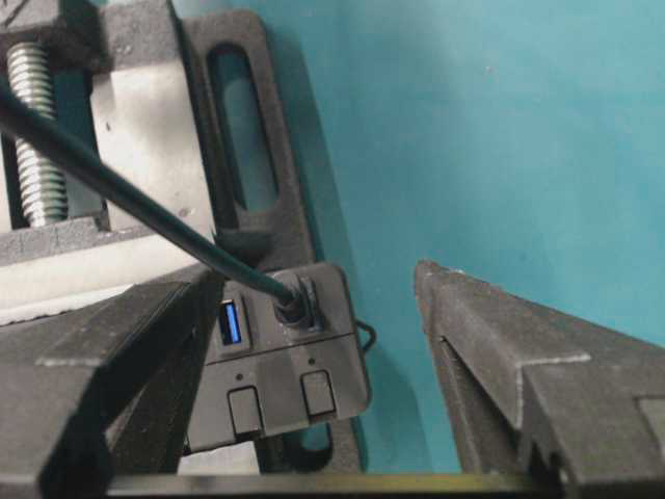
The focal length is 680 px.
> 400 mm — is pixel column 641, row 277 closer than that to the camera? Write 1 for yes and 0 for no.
1
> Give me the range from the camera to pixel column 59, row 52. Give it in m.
Seen from the camera, pixel column 59, row 52 lies at a depth of 0.225 m.
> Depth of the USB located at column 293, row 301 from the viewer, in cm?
Looking through the camera, the USB located at column 293, row 301 is about 15.9 cm away.
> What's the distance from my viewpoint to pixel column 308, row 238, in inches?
Pixel column 308, row 238 is at a depth of 9.5 in.
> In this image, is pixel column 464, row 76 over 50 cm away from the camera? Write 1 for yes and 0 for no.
0
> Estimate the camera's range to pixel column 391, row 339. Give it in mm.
Relative to the camera, pixel column 391, row 339 sits at a depth of 245 mm.
